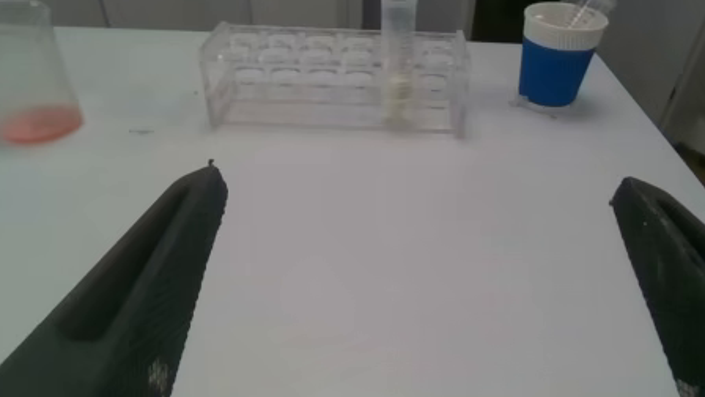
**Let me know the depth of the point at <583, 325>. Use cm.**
About 30.5 centimeters.

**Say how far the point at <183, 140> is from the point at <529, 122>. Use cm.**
~33.1 centimeters

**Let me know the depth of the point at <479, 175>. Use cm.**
Close to 42.8 centimeters.

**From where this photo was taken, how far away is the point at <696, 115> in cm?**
About 164.4 centimeters from the camera.

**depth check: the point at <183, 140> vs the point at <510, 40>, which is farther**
That's the point at <510, 40>.

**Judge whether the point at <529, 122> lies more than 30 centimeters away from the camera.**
Yes.

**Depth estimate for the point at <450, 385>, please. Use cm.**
About 27.6 centimeters.

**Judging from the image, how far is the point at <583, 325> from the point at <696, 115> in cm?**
That's roughly 171.2 centimeters.

